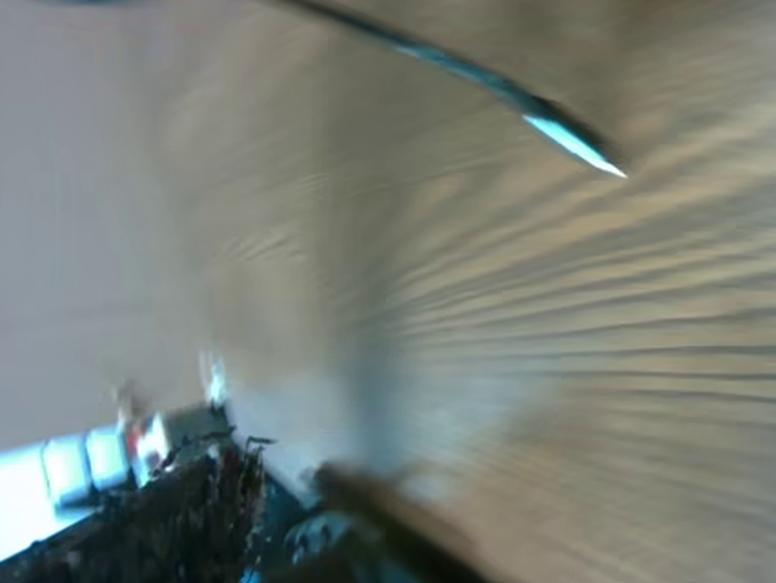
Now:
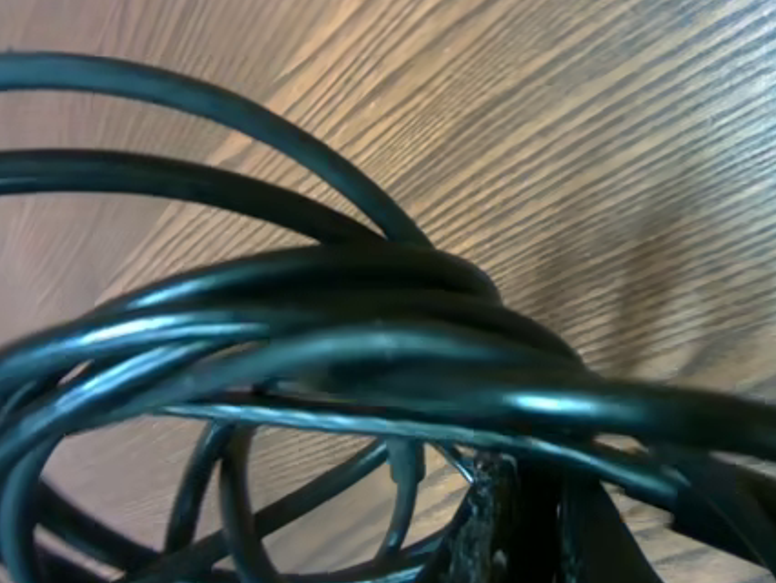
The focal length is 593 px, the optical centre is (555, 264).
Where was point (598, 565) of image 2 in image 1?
on the gripper
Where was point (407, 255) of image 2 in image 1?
moved
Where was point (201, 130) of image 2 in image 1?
out of view
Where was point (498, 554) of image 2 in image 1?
on the gripper
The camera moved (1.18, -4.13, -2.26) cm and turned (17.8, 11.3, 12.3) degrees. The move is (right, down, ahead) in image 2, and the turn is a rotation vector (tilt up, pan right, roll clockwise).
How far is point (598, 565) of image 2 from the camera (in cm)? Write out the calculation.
In image 1: it moves with the camera, so can't triangulate
Estimated depth ≈ 5.9 cm
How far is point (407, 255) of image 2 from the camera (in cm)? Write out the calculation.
In image 1: it moved, so can't triangulate
Estimated depth ≈ 9.3 cm
